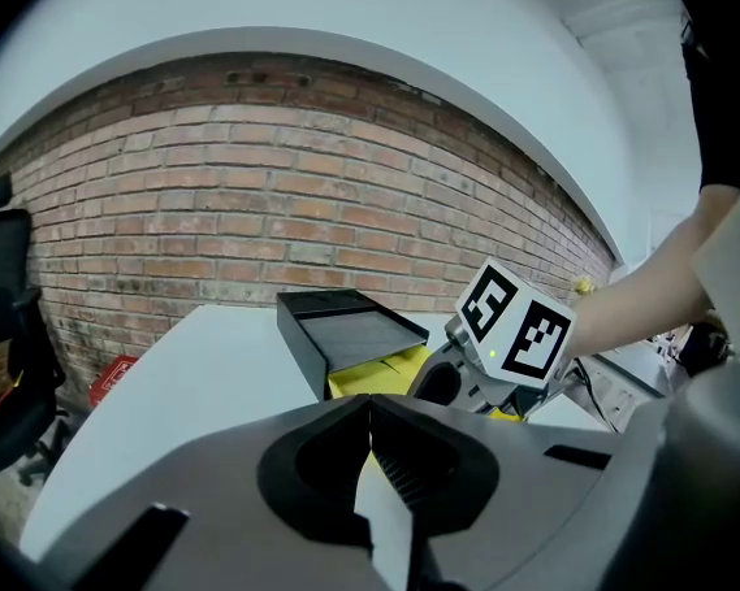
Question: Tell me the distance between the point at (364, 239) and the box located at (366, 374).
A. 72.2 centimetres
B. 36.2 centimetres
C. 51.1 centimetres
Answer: B

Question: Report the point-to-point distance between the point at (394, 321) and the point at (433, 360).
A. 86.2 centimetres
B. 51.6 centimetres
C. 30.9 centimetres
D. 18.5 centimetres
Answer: D

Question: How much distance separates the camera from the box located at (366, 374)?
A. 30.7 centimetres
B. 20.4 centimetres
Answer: A

